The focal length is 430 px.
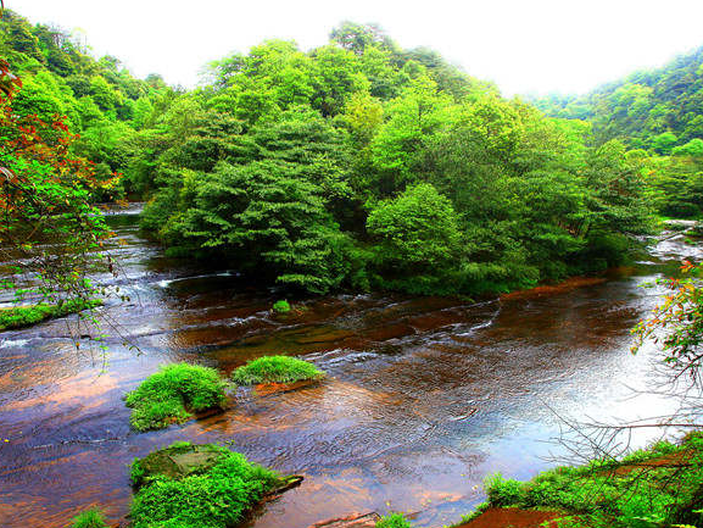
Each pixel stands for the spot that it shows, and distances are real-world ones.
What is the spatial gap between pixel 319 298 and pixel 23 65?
128 feet

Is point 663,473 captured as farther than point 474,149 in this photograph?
No

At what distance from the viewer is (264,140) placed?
1921cm

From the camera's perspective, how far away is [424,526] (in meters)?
5.82

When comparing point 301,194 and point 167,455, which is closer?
point 167,455

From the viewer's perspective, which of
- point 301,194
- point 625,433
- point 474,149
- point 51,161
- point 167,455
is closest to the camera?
point 51,161

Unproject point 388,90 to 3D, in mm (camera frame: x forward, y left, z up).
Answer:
(35321, -2769, 13853)

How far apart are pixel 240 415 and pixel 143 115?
4847 centimetres

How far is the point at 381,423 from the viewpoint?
8.62 metres

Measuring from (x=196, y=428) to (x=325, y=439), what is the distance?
2.40 m

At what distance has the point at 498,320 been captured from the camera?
16.2 metres

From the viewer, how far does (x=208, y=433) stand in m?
7.62

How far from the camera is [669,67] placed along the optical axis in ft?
254

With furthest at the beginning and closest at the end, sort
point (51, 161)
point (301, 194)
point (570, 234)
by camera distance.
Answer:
point (570, 234)
point (301, 194)
point (51, 161)

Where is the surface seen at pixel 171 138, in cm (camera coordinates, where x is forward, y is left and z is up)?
(2326, 1009, 701)

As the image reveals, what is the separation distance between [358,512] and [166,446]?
3.40m

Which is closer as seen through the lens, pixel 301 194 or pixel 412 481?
pixel 412 481

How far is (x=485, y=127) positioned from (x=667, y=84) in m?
62.0

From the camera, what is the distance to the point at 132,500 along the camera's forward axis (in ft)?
19.0

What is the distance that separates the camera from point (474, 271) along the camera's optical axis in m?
18.5

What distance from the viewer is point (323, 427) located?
8284mm

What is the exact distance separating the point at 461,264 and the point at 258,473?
14176 millimetres

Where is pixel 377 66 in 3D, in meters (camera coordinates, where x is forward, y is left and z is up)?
(37.45, -2.02, 16.80)
